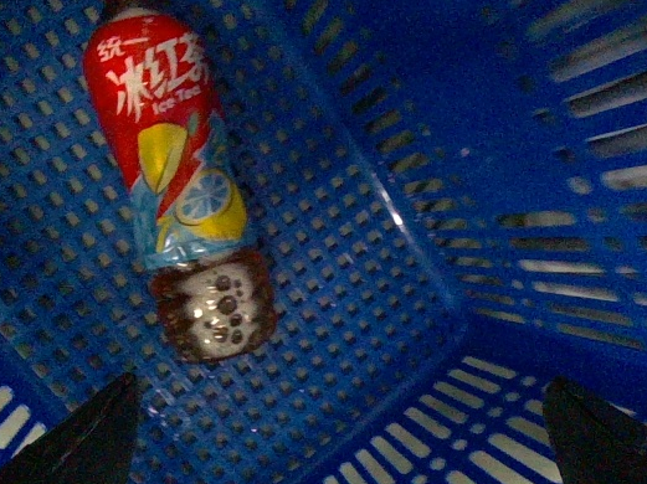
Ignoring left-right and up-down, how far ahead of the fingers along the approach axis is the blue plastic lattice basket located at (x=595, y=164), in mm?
113
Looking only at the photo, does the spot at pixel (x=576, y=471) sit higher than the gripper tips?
no
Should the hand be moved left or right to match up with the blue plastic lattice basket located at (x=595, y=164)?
right
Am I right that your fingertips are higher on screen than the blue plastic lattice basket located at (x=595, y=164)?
no
